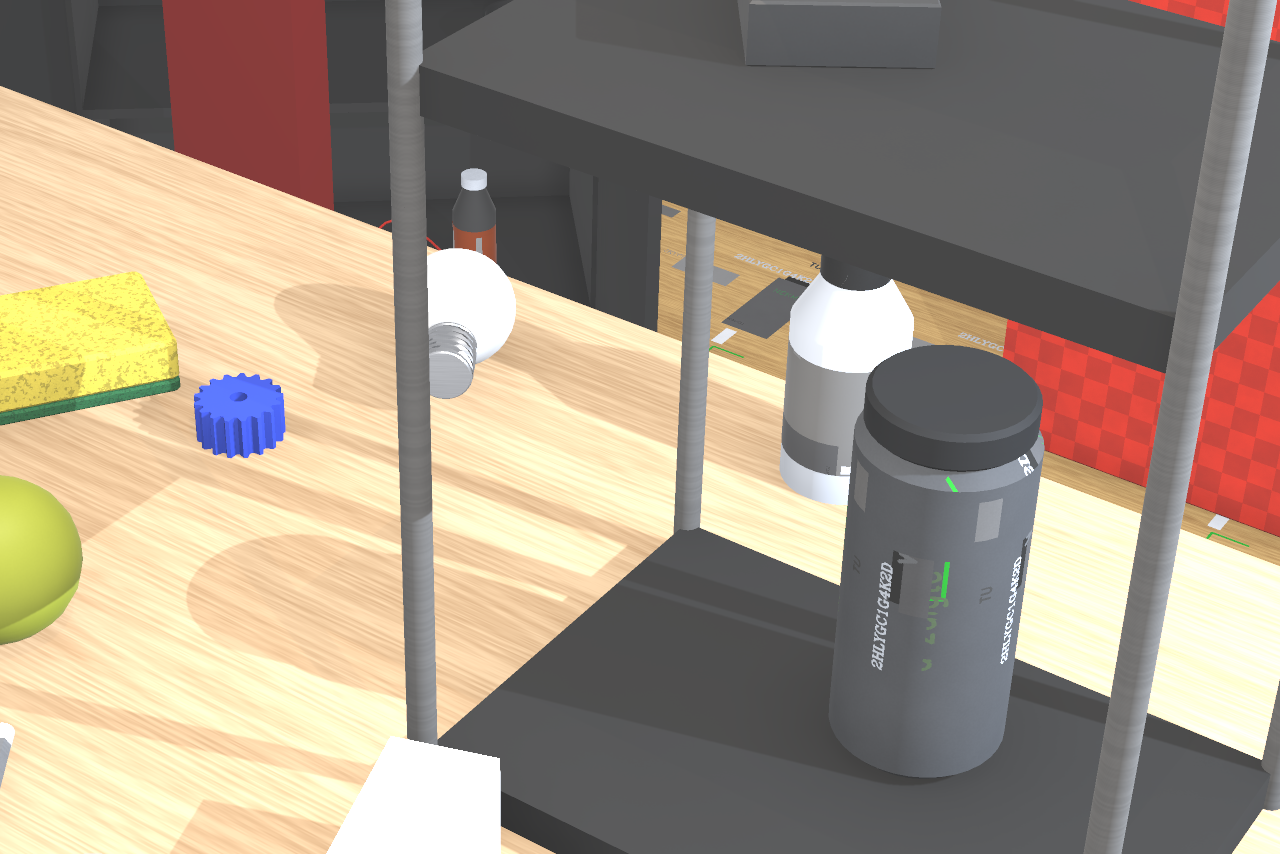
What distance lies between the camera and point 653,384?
1.155m

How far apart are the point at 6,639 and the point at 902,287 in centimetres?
217.2

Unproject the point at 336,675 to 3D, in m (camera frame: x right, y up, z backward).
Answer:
(-0.118, -0.096, -0.975)

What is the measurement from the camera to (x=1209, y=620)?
1019 mm

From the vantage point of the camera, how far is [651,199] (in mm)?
2571

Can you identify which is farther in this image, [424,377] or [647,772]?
[647,772]

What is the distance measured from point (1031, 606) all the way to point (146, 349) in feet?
1.332

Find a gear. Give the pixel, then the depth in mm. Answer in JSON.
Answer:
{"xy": [239, 415], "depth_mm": 1089}

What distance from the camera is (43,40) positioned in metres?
2.647

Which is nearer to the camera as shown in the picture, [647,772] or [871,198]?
[871,198]

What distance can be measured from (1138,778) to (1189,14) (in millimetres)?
1633

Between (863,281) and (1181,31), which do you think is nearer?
(1181,31)

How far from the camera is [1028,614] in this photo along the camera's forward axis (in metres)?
1.019

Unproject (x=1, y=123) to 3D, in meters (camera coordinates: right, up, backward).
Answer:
(-0.343, 0.163, -1.352)

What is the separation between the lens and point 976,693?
88.4 centimetres

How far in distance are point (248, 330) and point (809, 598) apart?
0.334 meters

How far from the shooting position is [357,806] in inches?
33.20

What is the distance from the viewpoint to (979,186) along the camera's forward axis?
0.703m

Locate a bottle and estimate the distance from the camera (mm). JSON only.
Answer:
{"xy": [835, 372], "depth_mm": 1043}
